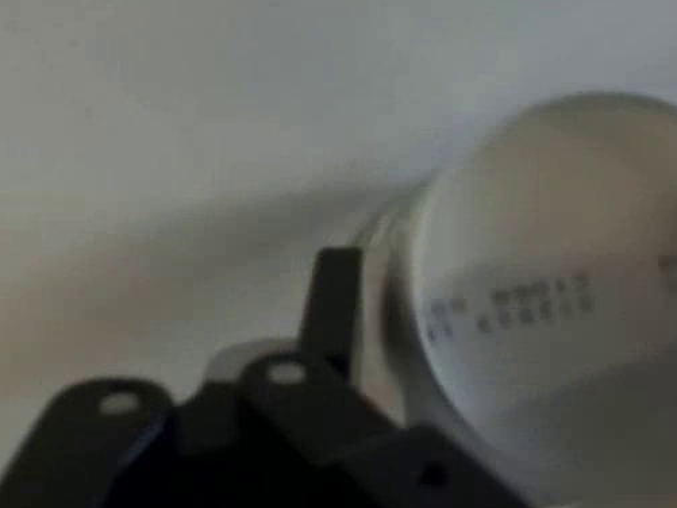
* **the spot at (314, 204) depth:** 25 centimetres
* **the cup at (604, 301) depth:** 17 centimetres
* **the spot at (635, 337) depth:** 17 centimetres
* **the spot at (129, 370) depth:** 26 centimetres
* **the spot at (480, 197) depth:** 18 centimetres
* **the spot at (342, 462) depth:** 10 centimetres
